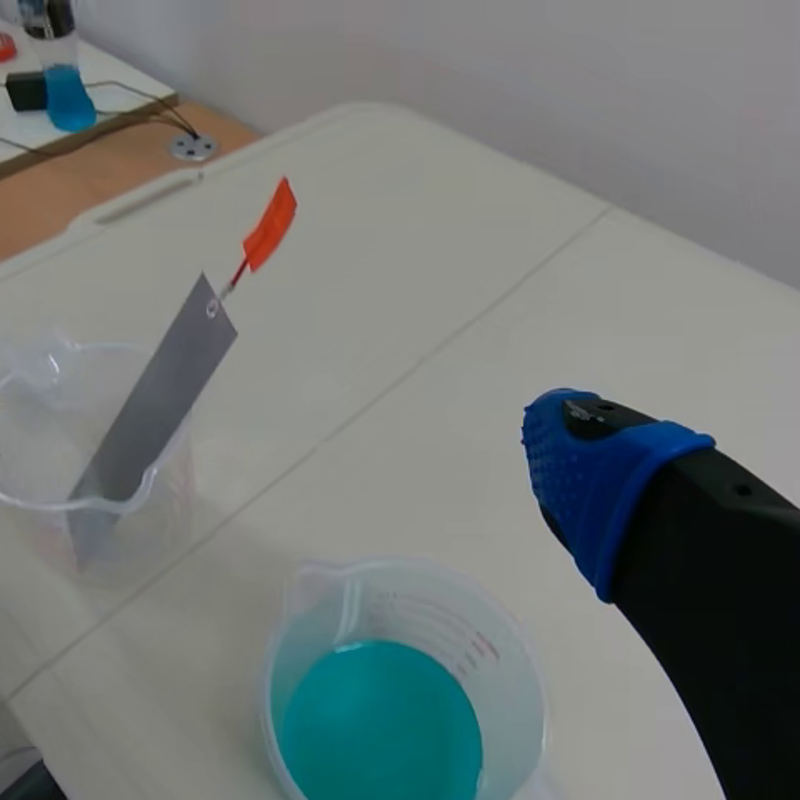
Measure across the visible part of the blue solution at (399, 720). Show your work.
Actual size ≈ 8.1 cm
Edges: (282, 720), (477, 720)
Size in pixels = 477 − 282 = 195 px
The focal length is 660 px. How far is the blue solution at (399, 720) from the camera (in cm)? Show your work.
Depth = focal length × actual size / size in pixels = 660 × 8.1 / 195 = 27.4 cm
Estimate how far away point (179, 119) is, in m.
1.018
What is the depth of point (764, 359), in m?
0.439
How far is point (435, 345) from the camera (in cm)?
43.8
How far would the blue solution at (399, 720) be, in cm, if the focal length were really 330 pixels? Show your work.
Depth = focal length × actual size / size in pixels = 330 × 8.1 / 195 = 13.7 cm
